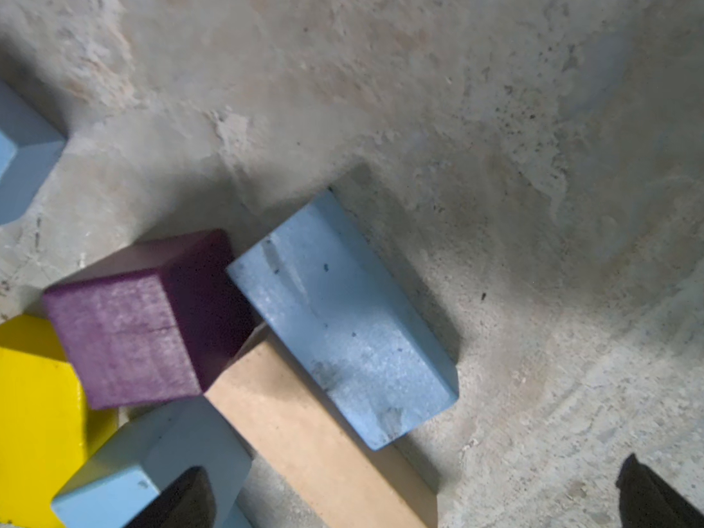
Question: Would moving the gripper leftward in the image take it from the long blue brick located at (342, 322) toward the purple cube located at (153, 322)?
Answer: yes

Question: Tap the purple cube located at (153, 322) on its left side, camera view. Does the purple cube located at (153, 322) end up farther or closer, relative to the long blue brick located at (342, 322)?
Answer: closer

